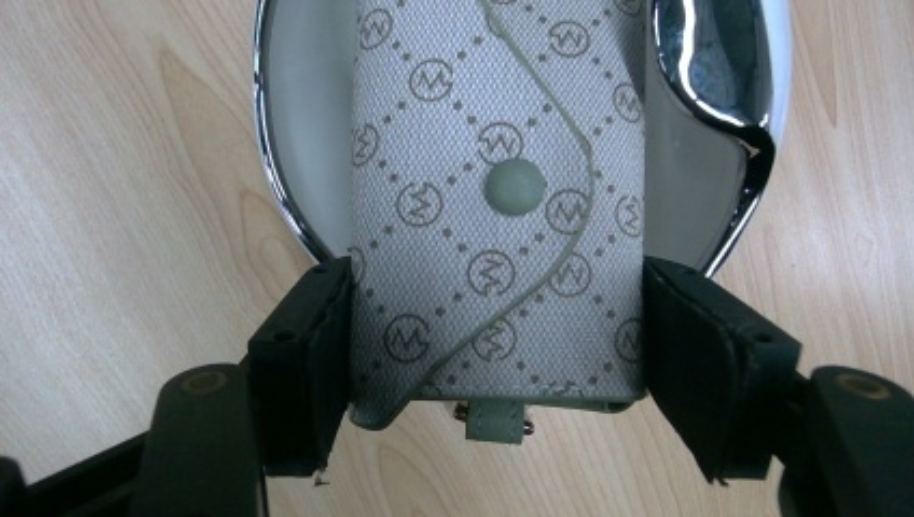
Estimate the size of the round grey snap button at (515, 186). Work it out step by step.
True size ≈ 1.0 cm
Endpoints: (488, 200), (542, 173)
Size in pixels = sqrt((542 - 488)^2 + (200 - 173)^2) = 60 px
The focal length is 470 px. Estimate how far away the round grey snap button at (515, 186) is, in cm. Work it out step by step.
Distance = focal length * true size / size in pixels = 470 * 1.0 / 60 = 7.8 cm
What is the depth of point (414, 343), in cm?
7.9
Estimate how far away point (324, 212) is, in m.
0.126
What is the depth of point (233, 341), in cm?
19.1
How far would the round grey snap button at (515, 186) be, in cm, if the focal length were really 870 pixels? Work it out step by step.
Distance = focal length * true size / size in pixels = 870 * 1.0 / 60 = 14.5 cm
